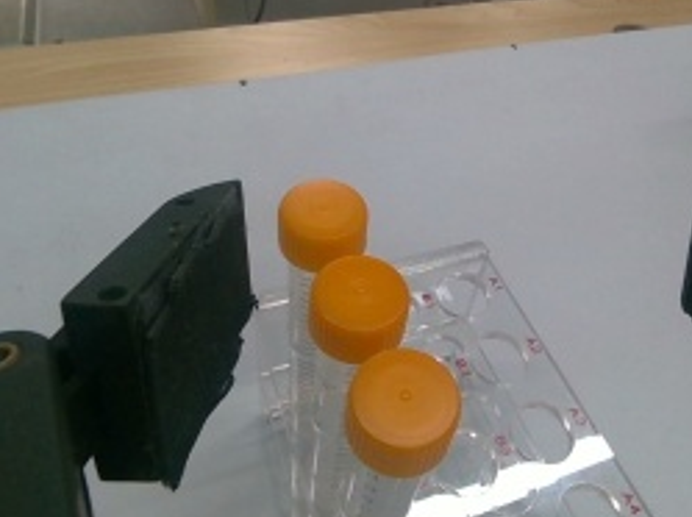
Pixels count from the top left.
**what depth is the orange cap @ (404, 390) at
Measure in inches.**
roughly 4.3 inches

**Looking at the picture, what's the actual width of the orange cap @ (404, 390), in inches?**
roughly 0.8 inches

